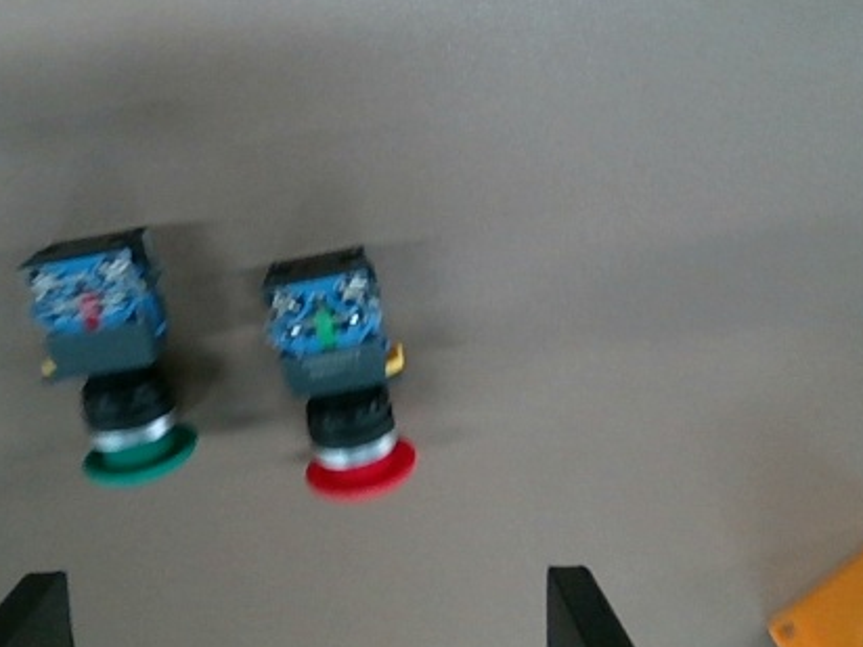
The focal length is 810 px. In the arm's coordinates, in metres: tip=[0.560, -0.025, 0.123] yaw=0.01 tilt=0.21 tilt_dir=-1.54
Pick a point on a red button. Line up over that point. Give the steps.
Red button: at (355, 386)
Where the gripper would land: (323, 373)
Error right in the image ≈ 0.010 m
Error up in the image ≈ -0.005 m
Image right, in the arm's axes = (cos(yaw), sin(yaw)) = (cos(0.01), sin(0.01)) = (1.000, 0.010)
Image up, in the arm's axes = (-sin(yaw), cos(yaw)) = (-0.010, 1.000)
Move = error right × image right + error up × image up = 0.010 × (1.000, 0.010) + (-0.005) × (-0.010, 1.000) = (0.010, -0.005) m
Target = tip + move = (0.560, -0.025) + (0.010, -0.005) = (0.570, -0.030) m
Distance to move = √(0.010² + (-0.005)²) = 0.011 m
Lined up already (within 0.02 m)? 0.011 < 0.02, so yes
